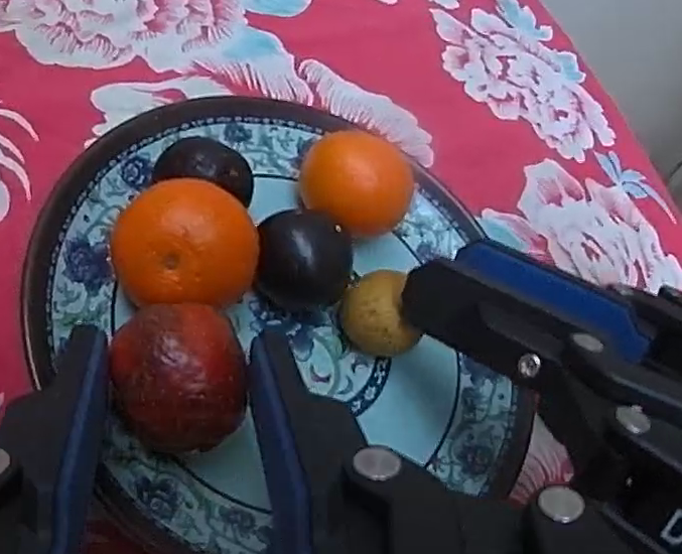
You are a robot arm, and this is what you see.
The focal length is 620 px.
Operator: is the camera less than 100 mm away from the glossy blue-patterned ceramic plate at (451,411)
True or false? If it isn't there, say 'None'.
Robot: False
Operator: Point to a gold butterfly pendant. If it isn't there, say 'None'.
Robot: None
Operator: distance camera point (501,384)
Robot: ~184 mm
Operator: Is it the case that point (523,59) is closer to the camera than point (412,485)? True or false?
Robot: False
